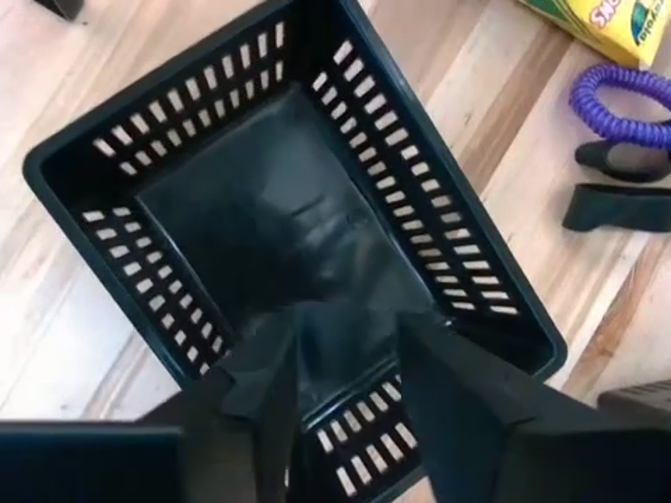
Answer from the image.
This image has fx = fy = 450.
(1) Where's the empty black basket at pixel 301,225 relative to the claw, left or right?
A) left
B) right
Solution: A)
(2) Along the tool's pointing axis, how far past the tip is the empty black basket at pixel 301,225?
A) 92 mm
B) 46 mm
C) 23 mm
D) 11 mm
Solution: A)
